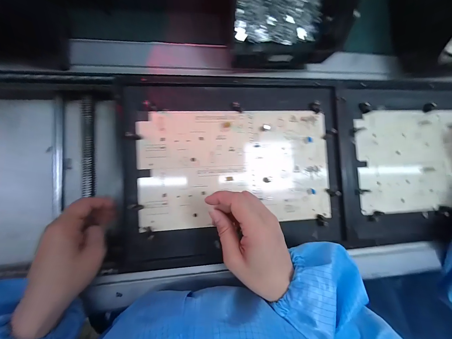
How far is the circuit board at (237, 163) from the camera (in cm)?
32.1
